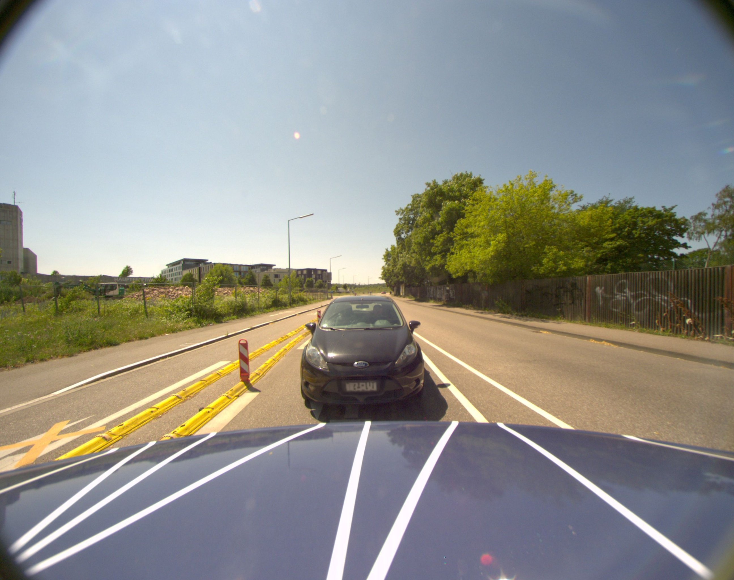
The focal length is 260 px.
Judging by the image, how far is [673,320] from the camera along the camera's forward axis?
8.01 meters

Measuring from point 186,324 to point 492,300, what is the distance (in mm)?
17908

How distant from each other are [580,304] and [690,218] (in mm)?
67015

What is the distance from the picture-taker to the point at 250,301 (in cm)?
1799

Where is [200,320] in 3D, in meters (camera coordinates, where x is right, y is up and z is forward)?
(-7.71, -1.27, 11.81)

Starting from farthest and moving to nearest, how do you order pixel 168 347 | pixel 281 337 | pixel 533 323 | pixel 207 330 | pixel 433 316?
pixel 433 316 > pixel 533 323 > pixel 207 330 > pixel 281 337 > pixel 168 347

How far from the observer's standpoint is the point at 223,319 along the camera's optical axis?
1402 centimetres

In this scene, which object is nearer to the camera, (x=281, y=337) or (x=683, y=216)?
(x=281, y=337)

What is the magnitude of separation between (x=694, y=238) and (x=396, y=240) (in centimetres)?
5873

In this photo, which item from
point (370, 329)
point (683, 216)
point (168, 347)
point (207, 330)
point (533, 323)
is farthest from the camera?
point (683, 216)

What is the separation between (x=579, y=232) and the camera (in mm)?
14094

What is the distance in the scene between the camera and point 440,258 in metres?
21.6

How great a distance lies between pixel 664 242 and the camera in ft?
139

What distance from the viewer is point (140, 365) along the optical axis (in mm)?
6013

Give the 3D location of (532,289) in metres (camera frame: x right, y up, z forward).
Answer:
(9.01, 0.18, 14.15)

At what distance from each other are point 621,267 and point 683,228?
35.1 ft

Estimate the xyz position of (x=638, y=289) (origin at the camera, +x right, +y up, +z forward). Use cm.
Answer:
(945, 12, 900)

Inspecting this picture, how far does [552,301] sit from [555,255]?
2247 mm

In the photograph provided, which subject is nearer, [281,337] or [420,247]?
[281,337]

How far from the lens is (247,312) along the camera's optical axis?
1659 centimetres

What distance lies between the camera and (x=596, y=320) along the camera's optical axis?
1055 centimetres

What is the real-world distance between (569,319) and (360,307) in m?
11.8

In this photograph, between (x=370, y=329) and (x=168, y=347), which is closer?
(x=370, y=329)
